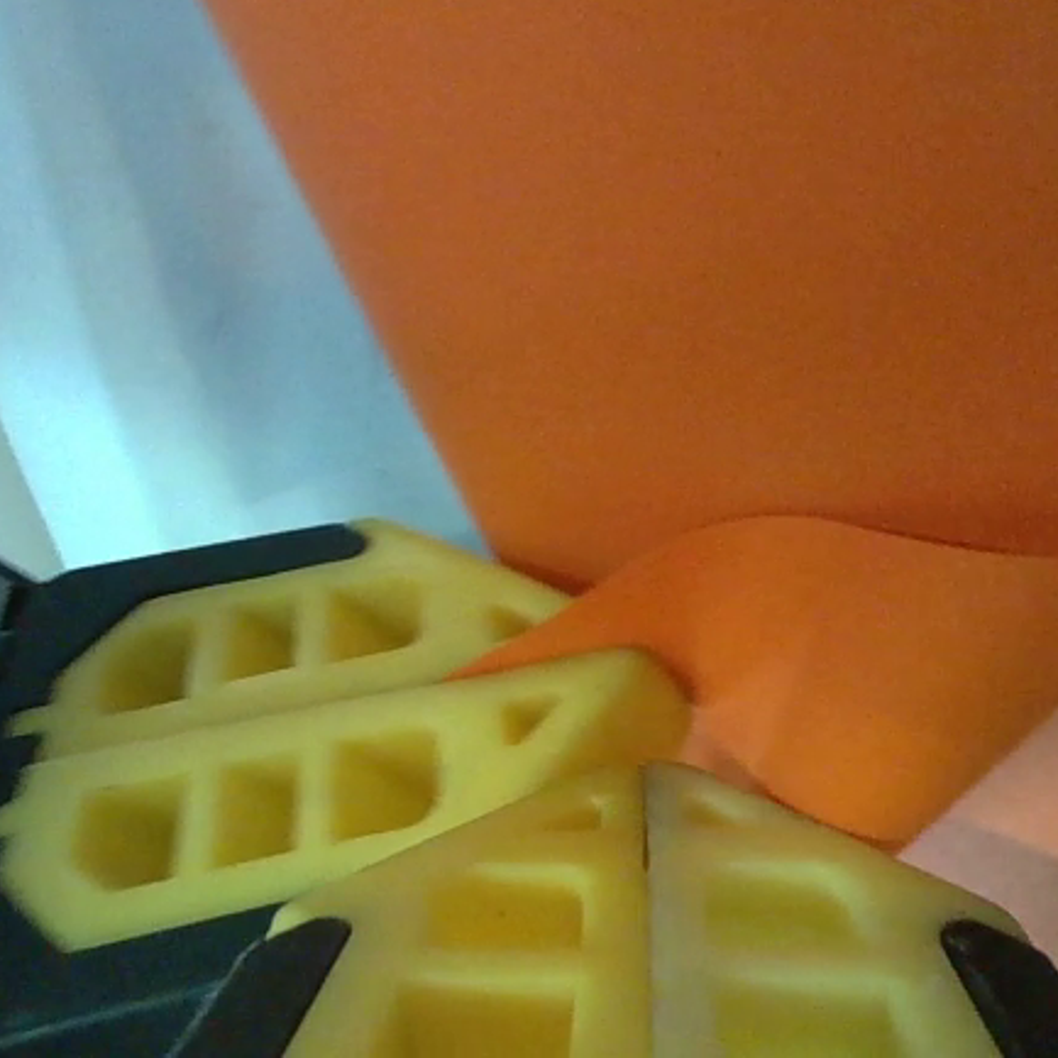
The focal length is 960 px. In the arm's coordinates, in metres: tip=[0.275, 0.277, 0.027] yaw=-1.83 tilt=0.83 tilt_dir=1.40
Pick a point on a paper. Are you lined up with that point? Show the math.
Paper: pixel (785, 206)
Going straight down, the gripper lands at: (754, 734)
Gap right in the picture ~ -0.001 m
Gap up in the picture ~ 0.057 m
Picture right, in the arm's axes = (cos(yaw), sin(yaw)) = (cos(-1.83), sin(-1.83)) = (-0.256, -0.967)
Picture up, in the arm's axes = (-sin(yaw), cos(yaw)) = (0.967, -0.256)
Move = gap right * picture right + gap up * picture up = -0.001 * (-0.256, -0.967) + 0.057 * (0.967, -0.256) = (0.055, -0.014) m
Goal = tip + move = (0.275, 0.277) + (0.055, -0.014) = (0.330, 0.263) m
Length of the move = sqrt(0.055**2 + (-0.014)**2) = 0.057 m
Lined up (within 0.02 m)? 0.057 >= 0.02, so no
